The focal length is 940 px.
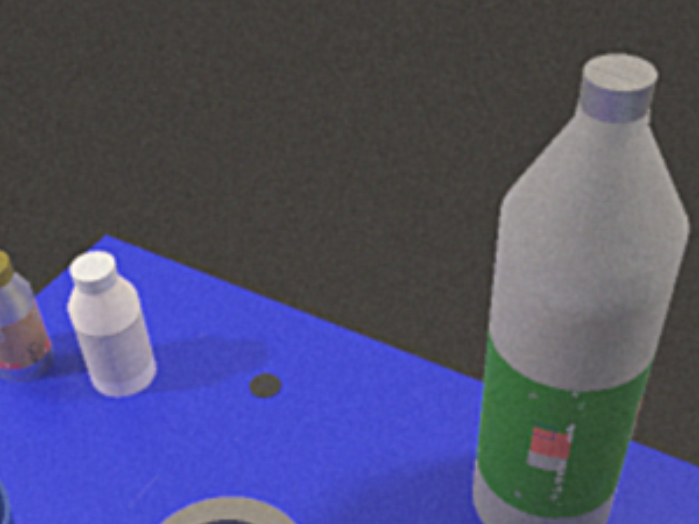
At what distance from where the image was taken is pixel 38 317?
69.6cm

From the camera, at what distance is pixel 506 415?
523mm

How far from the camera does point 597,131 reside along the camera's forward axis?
0.420 metres

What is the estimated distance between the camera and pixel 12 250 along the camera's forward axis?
2.197 m

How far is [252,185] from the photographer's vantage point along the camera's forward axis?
2.356 m

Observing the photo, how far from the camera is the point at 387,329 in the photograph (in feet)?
6.423

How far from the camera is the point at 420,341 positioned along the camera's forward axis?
1930mm

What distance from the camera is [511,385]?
1.661ft

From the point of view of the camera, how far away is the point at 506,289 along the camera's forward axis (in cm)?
47.6
